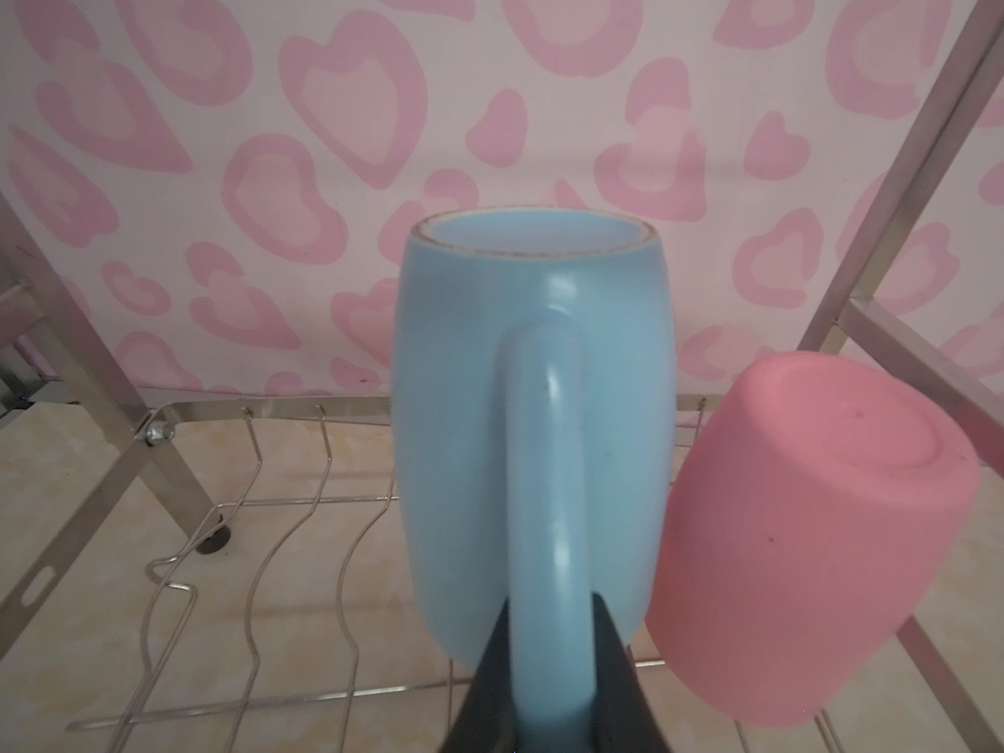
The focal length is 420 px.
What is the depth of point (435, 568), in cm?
10.0
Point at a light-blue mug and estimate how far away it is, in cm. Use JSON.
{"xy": [536, 346], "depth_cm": 7.1}
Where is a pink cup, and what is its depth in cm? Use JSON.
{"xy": [824, 492], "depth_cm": 10.5}
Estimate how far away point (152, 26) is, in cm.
20.5
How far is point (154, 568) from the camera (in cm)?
21.9
